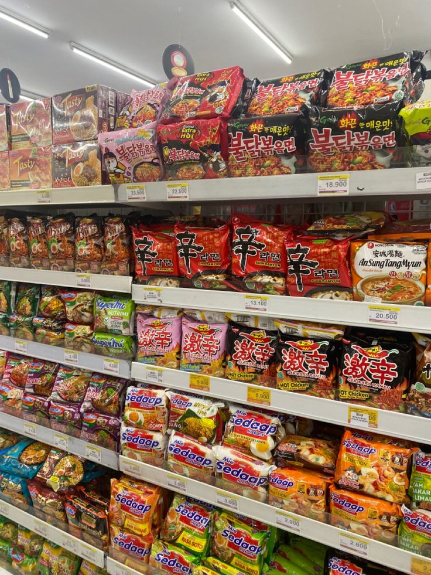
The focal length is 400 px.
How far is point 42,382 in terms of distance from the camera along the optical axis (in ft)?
6.68

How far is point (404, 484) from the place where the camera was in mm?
1212

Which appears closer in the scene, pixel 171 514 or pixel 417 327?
pixel 417 327

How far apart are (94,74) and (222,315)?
211 inches

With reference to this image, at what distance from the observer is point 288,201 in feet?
5.17

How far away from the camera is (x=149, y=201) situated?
65.6 inches

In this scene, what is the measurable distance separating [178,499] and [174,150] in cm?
138

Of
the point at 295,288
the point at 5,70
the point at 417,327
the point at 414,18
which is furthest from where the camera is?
the point at 5,70

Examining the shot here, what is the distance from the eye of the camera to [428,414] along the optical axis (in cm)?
115

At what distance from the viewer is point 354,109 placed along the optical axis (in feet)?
3.75

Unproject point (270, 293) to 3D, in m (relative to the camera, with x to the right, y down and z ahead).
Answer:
(0.19, 0.02, 1.38)

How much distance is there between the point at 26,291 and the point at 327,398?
1.63 metres

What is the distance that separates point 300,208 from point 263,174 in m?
0.45

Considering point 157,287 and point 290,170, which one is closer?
point 290,170

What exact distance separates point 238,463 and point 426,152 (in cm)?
117

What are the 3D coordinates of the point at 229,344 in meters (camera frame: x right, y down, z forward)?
(0.05, 0.22, 1.51)

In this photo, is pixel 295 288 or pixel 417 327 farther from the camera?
pixel 295 288

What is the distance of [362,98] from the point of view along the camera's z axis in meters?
1.21

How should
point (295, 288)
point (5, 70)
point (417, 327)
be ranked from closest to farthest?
1. point (417, 327)
2. point (295, 288)
3. point (5, 70)

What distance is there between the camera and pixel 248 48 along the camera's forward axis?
13.5 ft

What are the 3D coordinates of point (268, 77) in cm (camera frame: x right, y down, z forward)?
(62, -245, 463)

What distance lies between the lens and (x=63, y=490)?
190 cm

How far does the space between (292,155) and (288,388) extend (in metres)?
0.78
